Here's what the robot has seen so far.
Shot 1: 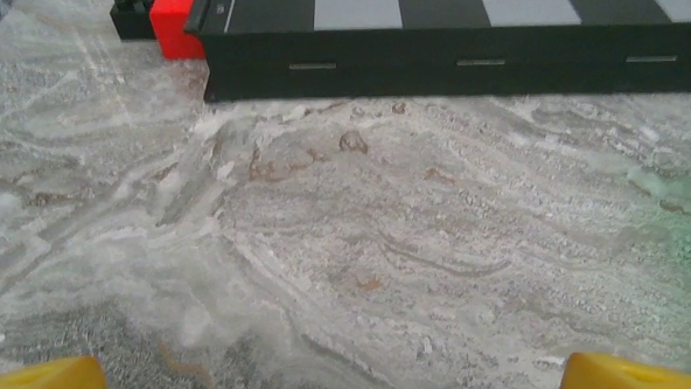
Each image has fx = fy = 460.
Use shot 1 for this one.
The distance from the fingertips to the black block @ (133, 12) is 10 inches.
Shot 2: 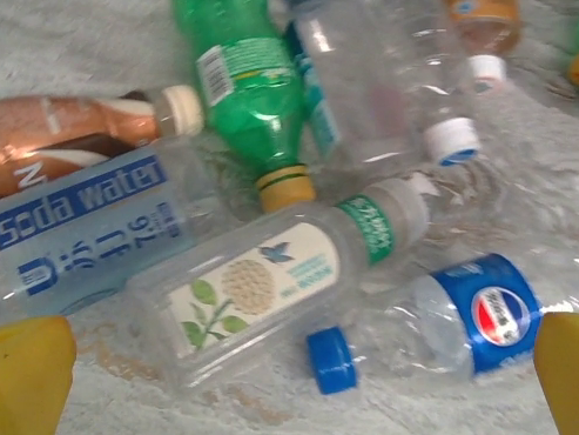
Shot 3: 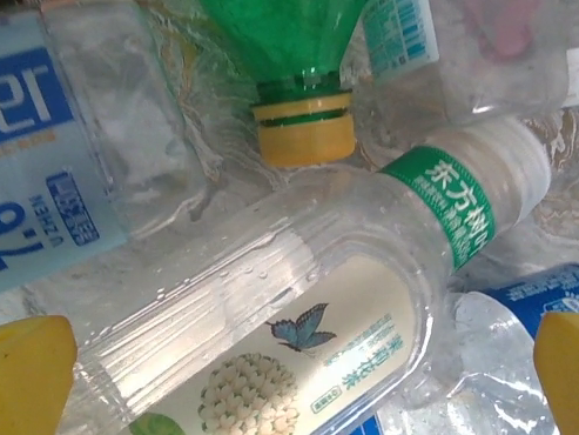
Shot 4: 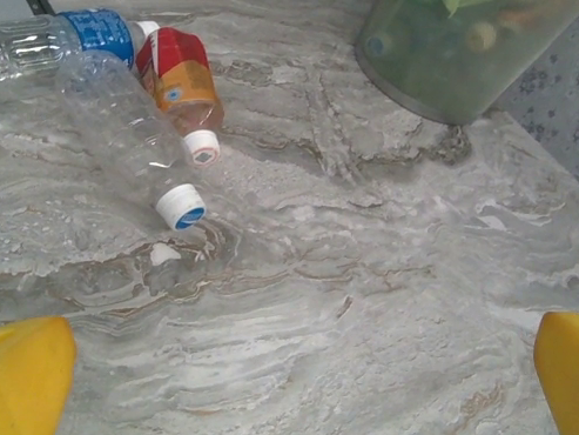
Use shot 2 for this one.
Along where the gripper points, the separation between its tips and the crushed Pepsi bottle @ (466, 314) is 4 inches.
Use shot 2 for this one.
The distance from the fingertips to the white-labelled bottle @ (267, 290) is 4 inches.
